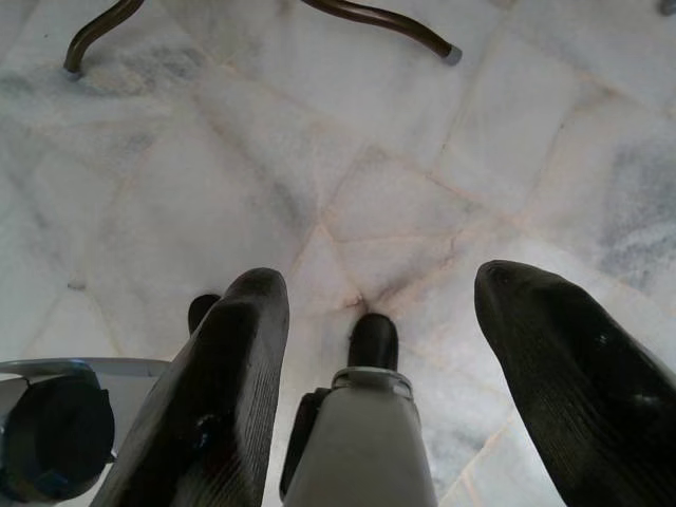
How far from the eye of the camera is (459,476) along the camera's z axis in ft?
1.996

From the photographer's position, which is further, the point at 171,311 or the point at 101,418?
the point at 171,311

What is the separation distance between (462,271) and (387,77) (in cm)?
32.7

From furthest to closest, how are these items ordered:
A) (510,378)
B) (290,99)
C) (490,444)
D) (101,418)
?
(290,99) > (490,444) > (101,418) > (510,378)

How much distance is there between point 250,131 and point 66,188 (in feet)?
1.072

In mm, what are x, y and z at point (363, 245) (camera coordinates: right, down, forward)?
(38, -10, 654)

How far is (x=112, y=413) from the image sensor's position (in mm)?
346

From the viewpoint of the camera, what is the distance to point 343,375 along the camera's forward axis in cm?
32.9

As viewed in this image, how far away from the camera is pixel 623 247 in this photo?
2.045 ft

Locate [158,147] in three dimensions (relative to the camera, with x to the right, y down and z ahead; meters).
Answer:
(-0.296, -0.172, 0.702)

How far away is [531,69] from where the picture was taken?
66.1cm

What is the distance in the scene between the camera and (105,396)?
34.3cm

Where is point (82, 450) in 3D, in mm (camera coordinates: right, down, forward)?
(-188, 145, 314)

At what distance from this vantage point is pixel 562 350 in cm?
6.6

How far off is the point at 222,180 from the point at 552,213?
51.1 cm

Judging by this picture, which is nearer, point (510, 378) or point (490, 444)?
point (510, 378)

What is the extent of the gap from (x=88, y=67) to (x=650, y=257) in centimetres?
94.2

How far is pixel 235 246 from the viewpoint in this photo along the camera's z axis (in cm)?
67.5

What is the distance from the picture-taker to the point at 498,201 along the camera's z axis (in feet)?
2.112

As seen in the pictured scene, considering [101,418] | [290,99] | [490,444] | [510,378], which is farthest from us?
[290,99]

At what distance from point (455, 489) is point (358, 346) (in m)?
0.242

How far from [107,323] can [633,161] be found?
0.848 m
